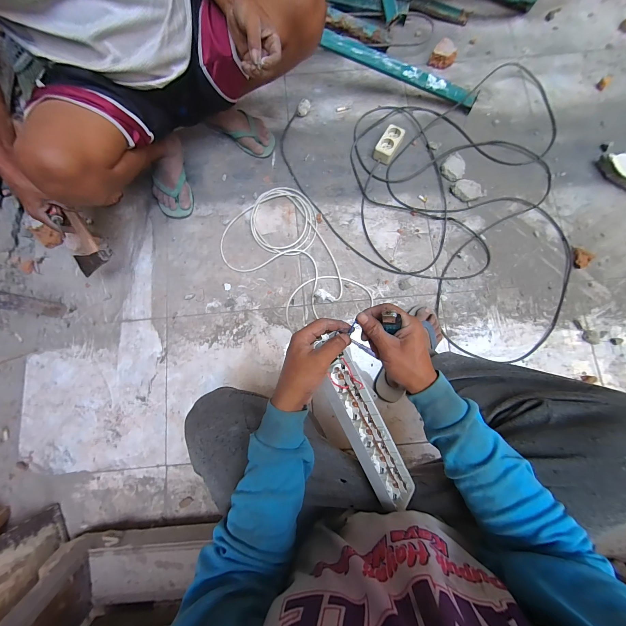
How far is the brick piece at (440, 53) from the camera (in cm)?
88.7
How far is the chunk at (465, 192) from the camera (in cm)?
80.2
